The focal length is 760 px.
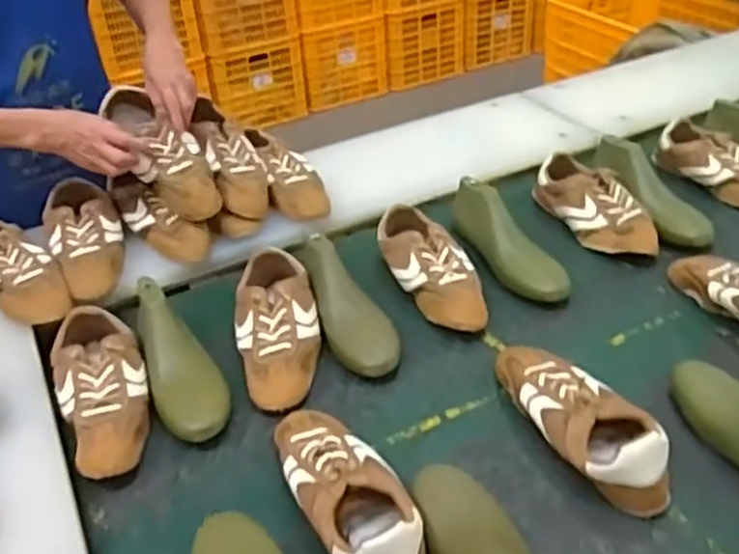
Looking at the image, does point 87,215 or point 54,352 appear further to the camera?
point 87,215

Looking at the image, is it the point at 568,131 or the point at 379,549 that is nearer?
the point at 379,549

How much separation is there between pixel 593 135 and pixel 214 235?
71.5 cm

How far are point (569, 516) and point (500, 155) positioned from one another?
0.755 meters

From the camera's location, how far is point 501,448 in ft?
2.818

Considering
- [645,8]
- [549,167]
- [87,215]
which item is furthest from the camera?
[645,8]

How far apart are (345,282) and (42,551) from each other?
0.481 m

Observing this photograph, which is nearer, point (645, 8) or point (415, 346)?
point (415, 346)

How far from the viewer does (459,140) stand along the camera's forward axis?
1455mm

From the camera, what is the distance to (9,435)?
34.31 inches

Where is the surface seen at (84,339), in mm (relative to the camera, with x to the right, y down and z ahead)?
(-381, 83, 1012)

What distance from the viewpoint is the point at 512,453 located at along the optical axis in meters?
0.851

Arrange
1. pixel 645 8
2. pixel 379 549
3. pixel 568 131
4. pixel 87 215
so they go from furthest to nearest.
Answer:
pixel 645 8 → pixel 568 131 → pixel 87 215 → pixel 379 549

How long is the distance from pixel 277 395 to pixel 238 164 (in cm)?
43.8

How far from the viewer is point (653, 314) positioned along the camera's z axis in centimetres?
105.1

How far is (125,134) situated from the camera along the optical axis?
1.130 metres

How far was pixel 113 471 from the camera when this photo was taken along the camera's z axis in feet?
2.776

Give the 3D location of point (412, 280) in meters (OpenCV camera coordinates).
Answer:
(0.063, 0.005, 1.090)

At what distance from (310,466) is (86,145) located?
62.3cm

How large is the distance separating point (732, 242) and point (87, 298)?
3.266ft

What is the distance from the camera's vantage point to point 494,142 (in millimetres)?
1420

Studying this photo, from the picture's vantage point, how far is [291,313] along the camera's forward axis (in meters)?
1.017

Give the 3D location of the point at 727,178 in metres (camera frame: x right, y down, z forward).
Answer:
(0.598, -0.165, 1.260)
